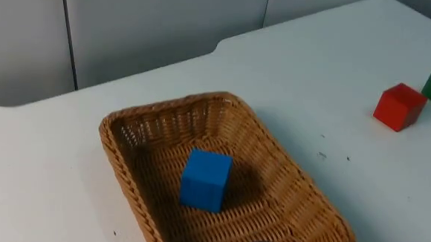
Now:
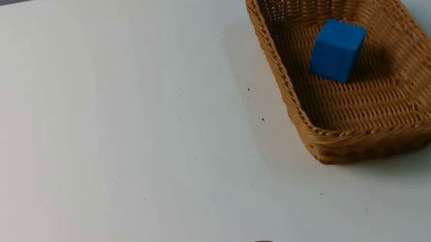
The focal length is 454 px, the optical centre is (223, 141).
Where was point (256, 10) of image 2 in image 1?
[113, 146]
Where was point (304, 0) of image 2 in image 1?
[164, 122]
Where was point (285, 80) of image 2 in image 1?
[154, 236]
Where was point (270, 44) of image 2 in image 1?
[132, 190]
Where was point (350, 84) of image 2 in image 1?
[223, 212]
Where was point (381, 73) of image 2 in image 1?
[252, 194]
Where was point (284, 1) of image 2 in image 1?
[143, 125]
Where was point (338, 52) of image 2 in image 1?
[207, 186]
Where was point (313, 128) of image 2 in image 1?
out of view
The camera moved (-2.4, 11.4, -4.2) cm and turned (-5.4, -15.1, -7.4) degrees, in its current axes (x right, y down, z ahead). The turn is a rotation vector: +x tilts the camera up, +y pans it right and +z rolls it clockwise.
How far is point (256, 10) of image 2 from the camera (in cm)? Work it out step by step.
In image 1: (113, 146)
Lens distortion: small
With the camera's turn undone = (113, 146) rotated by (5.4, 15.1, 7.4) degrees = (237, 97)
Parallax in y = 97 - 10 = 87 px
Pixels from centre = 97 - 141 = -44 px
Depth = (focal length * move down - pixels from centre * move ahead) / parallax = (454 * 11.4 - (-44) * (-4.2)) / 87 = (5175.6 - 184.8) / 87 = 4990.8 / 87 = 57.4 cm
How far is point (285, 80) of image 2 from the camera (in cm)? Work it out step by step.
In image 1: (154, 236)
Lens distortion: small
With the camera's turn undone = (154, 236) rotated by (5.4, 15.1, 7.4) degrees = (266, 190)
Parallax in y = 190 - 80 = 110 px
Pixels from centre = 190 - 141 = 49 px
Depth = (focal length * move down - pixels from centre * move ahead) / parallax = (454 * 11.4 - 49 * (-4.2)) / 110 = (5175.6 - (-205.8)) / 110 = 5381.4 / 110 = 48.9 cm
